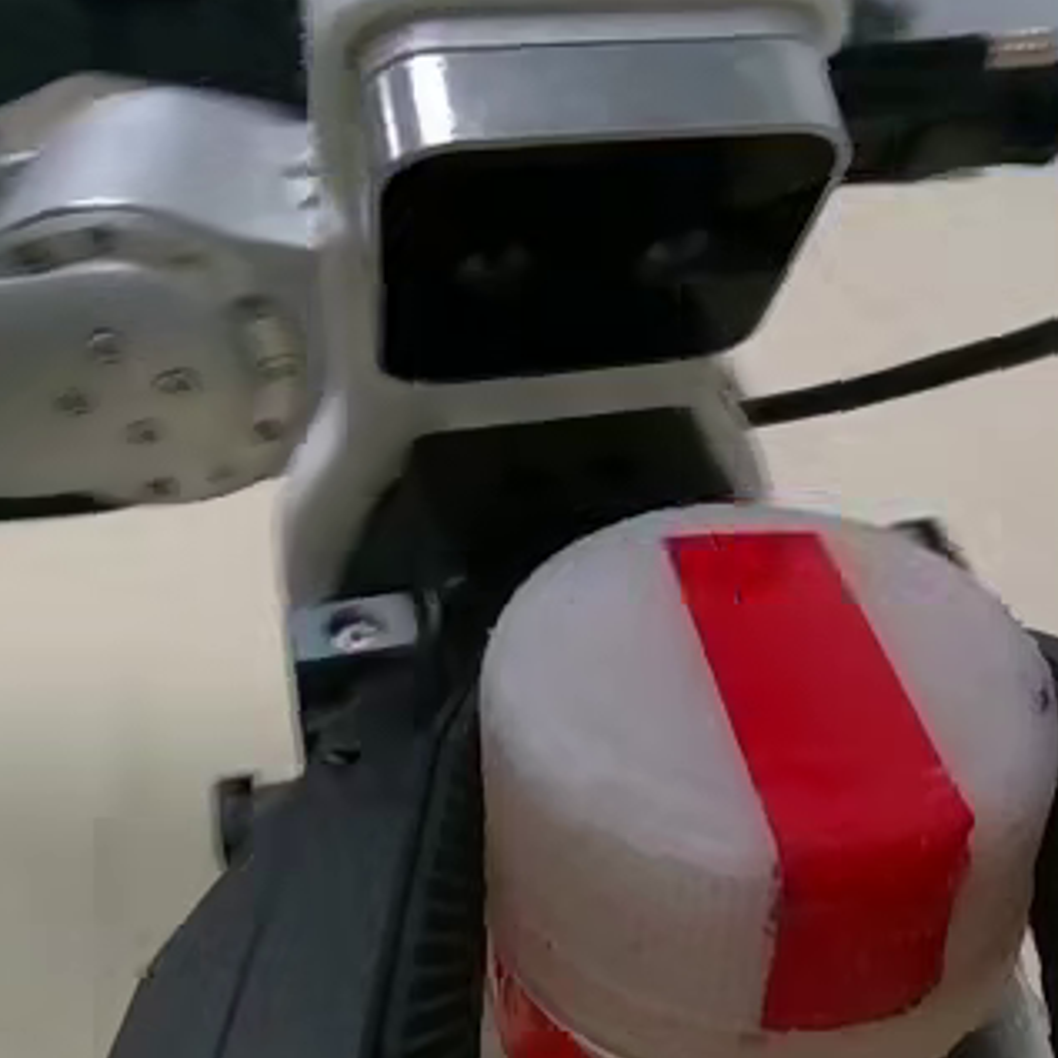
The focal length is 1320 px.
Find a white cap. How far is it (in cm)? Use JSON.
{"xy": [772, 732], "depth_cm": 8.1}
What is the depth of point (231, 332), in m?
0.195
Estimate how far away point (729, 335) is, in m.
0.144
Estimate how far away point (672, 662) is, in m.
0.086
